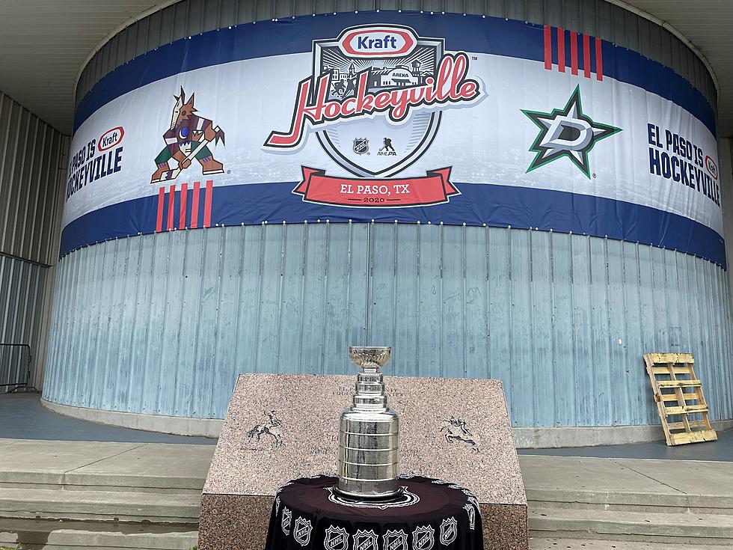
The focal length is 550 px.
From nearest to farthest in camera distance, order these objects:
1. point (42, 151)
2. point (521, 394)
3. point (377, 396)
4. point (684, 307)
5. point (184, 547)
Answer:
point (377, 396)
point (184, 547)
point (521, 394)
point (684, 307)
point (42, 151)

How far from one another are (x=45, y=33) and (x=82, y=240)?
3998 millimetres

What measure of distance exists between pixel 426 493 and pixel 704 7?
374 inches

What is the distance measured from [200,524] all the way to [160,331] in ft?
15.4

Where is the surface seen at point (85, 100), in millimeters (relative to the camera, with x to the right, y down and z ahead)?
(-5309, -3294, 10398)

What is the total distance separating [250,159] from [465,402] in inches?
196

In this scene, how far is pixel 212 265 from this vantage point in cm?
772

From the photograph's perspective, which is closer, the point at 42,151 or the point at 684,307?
the point at 684,307

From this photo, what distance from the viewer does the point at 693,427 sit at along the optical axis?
8.01 metres

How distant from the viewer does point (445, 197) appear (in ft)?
24.1

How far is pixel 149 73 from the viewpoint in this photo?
873 cm

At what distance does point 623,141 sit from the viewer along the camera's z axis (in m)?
8.05

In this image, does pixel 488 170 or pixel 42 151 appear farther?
pixel 42 151

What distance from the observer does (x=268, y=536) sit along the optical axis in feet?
7.99

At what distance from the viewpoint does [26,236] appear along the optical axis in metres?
13.2

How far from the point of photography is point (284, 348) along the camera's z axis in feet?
23.9

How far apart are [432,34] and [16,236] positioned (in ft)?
35.3

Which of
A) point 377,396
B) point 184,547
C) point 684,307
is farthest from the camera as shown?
point 684,307

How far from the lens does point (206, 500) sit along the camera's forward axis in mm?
3613

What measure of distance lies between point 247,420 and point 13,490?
2.22m

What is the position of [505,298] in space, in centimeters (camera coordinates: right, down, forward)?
(185, 32, 729)

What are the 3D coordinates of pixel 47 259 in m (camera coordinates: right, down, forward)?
(-8.02, -0.39, 13.83)

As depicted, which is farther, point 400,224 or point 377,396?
point 400,224
